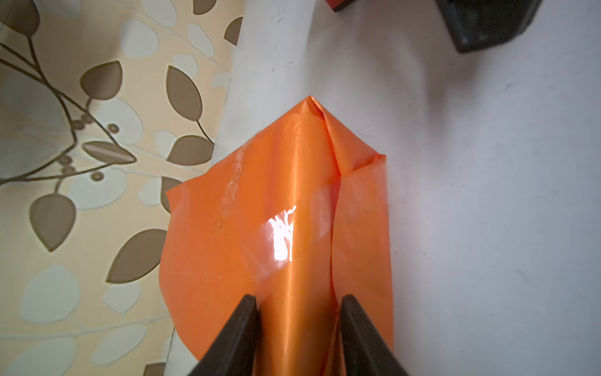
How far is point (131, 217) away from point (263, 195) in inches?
17.16

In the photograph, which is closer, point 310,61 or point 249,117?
point 310,61

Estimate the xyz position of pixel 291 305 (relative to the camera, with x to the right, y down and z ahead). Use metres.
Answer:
(-0.003, 0.042, 0.080)

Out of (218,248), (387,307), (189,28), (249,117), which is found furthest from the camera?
(189,28)

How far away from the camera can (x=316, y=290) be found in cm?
8.7

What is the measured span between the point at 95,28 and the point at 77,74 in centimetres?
9.2

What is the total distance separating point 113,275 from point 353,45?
1.735ft

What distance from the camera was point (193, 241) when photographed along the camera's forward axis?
0.174m

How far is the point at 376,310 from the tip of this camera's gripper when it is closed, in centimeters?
4.5

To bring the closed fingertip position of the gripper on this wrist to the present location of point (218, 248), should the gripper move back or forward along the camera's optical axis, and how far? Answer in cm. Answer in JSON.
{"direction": "forward", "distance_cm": 4.3}

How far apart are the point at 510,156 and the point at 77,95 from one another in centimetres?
58.0

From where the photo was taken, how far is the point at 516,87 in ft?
0.334

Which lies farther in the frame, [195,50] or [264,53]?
[195,50]

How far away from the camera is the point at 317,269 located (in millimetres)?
90

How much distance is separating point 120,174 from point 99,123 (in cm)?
9.3

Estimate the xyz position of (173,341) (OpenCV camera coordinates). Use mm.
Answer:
(-239, 273, 398)

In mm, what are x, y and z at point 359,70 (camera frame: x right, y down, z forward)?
(53, -97, 188)

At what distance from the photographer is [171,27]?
46.8 cm

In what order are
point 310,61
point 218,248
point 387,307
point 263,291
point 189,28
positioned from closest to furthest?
point 263,291 → point 387,307 → point 218,248 → point 310,61 → point 189,28

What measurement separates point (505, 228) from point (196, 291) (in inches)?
7.08

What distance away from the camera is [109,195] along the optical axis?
393 millimetres

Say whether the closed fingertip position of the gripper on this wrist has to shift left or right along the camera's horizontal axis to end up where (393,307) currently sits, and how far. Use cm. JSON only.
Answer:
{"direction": "right", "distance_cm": 5.4}

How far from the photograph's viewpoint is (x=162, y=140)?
1.477ft

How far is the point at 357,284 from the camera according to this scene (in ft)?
0.343

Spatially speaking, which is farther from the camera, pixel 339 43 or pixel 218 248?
pixel 339 43

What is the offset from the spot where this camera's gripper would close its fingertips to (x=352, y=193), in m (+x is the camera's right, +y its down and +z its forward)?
(0.028, -0.048, 0.016)

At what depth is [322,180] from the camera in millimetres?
100
